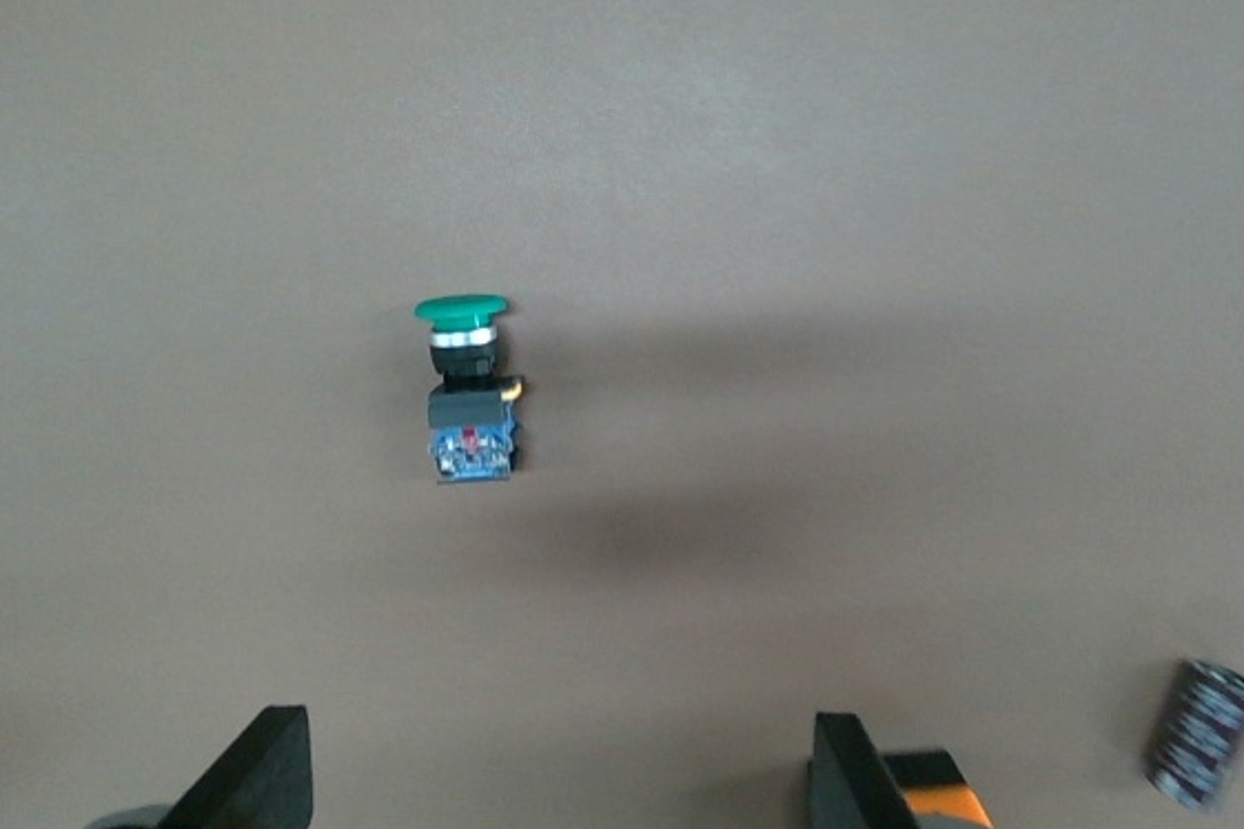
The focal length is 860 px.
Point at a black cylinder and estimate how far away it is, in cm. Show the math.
Location: (1205, 734)
Edge pixels: (1167, 794), (1227, 668)
Size in pixels = √((1227 - 1167)² + (794 - 668)²) = 140 px
True size ≈ 6.6 cm
Depth = focal length · true size / size in pixels = 860 · 6.6 / 140 = 40.5 cm
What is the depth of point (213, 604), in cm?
41.9
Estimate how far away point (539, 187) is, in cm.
37.1
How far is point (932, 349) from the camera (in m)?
0.38
